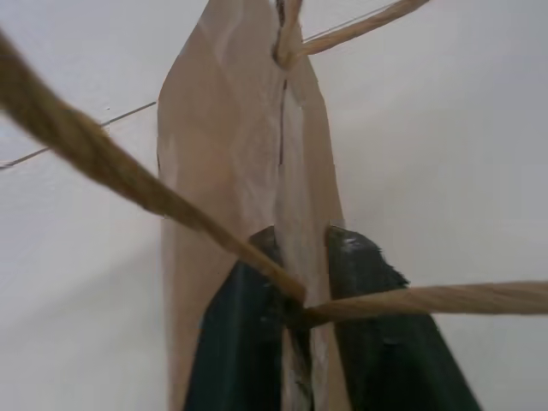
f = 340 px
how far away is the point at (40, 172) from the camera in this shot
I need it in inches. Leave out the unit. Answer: 8.3
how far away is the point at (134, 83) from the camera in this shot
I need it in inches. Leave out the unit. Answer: 9.2
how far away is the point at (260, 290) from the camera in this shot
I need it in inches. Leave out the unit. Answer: 2.6
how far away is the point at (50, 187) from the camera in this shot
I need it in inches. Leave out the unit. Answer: 8.1
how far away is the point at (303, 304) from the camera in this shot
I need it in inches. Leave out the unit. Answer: 2.8
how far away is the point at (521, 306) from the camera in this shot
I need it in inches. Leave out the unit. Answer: 2.9
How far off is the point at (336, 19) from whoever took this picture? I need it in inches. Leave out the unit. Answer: 9.6
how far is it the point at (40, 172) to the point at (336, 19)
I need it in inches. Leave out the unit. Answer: 8.9
